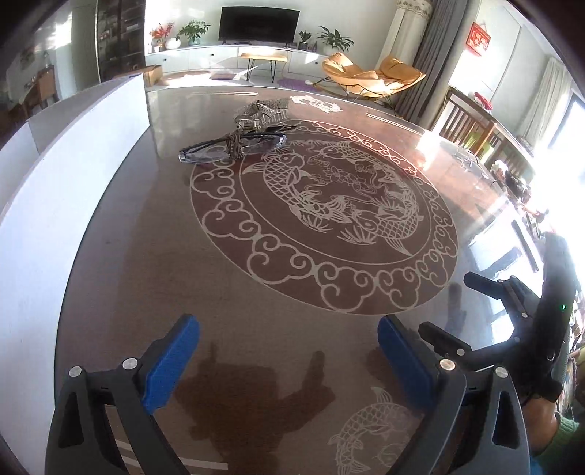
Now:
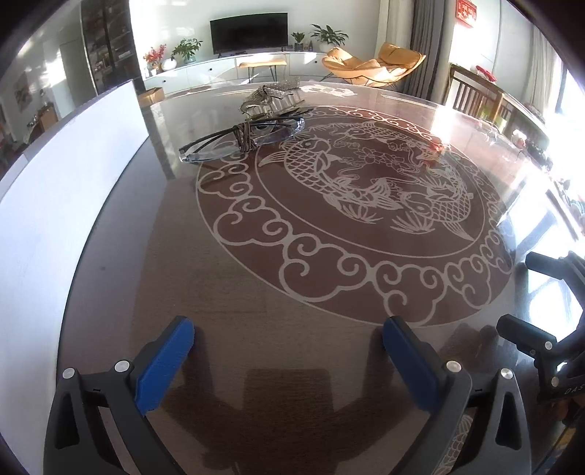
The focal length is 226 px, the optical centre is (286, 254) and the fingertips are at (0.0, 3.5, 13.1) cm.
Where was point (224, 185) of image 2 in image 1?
[212, 186]
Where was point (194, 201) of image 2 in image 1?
[187, 196]
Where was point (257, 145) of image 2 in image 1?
[243, 154]
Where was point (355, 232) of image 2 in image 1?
[308, 238]
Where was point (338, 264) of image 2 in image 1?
[291, 260]
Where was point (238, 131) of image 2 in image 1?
[230, 141]
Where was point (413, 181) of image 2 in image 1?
[368, 200]
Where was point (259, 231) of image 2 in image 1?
[236, 228]
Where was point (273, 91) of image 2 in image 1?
[264, 108]
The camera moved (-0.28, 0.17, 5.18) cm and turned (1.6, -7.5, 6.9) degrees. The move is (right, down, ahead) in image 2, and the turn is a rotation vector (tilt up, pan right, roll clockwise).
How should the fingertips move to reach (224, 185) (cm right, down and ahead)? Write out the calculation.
Same point in image 1: (212, 186)
Lens distortion: small
Without the rotation = (212, 186) rotated by (-1.6, 7.5, -6.9) degrees = (237, 202)
Disparity in y = 202 - 185 = 17 px
Pixels from centre = 202 - 254 = -52 px
Depth = (focal length * move down - pixels from centre * move ahead) / disparity = (226 * 0.17 - (-52) * 5.18) / 17 = (38.42 - (-269.36)) / 17 = 307.78 / 17 = 18.1 cm
Right of the camera ≈ -5.3 cm
Down from the camera ≈ -5.9 cm
Offset = (right, down, depth) - fingertips = (-5.3, -5.9, 18.1) - (0.0, 3.5, 13.1) = (-5.3, -9.4, 5.0) cm
Between the fingers? no
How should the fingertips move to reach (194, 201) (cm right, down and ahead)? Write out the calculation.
Same point in image 1: (187, 196)
Lens distortion: too large to triangulate
Depth ≈ 17.2 cm
Right of the camera ≈ -7.6 cm
Down from the camera ≈ -4.4 cm
Offset = (right, down, depth) - fingertips = (-7.6, -4.4, 17.2) - (0.0, 3.5, 13.1) = (-7.6, -7.9, 4.1) cm
Between the fingers? no
